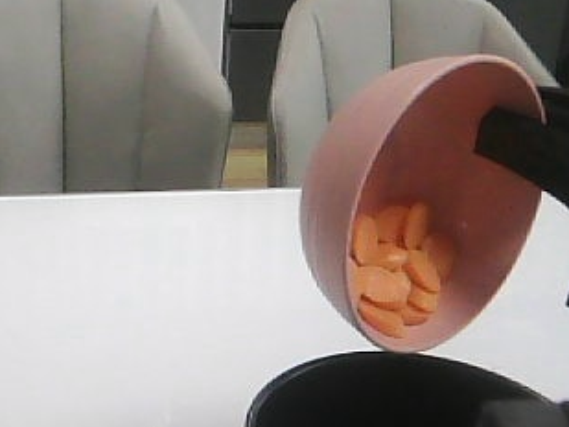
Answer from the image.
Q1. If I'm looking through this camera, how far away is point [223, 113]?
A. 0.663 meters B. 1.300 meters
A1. B.

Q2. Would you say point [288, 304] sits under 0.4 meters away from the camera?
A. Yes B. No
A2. B.

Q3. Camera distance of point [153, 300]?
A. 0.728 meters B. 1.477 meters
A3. A.

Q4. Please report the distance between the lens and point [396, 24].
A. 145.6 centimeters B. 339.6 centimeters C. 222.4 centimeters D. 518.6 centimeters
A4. A.

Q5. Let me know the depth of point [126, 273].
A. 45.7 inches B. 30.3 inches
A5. B.

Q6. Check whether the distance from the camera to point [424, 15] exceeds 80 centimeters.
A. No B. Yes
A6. B.

